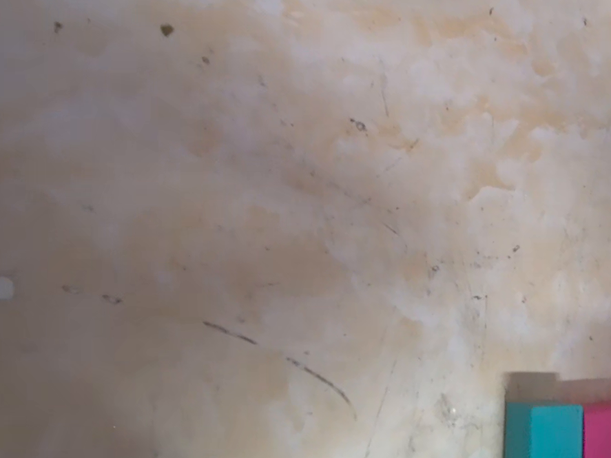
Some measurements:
How far is the spot at pixel (244,197) from me, looking through this camera?
1. 142 mm 2. 31 mm 3. 14 mm 4. 66 mm
1.
Checking: how far is the spot at pixel (47,128) from my camera right now?
1. 131 mm 2. 60 mm
1.
What distance separates the spot at pixel (418,310) from the camera?
1. 154 mm 2. 254 mm
1.
What's the as-the-crow-flies distance from the spot at pixel (129,271) to the spot at pixel (76,202)?
18 mm.
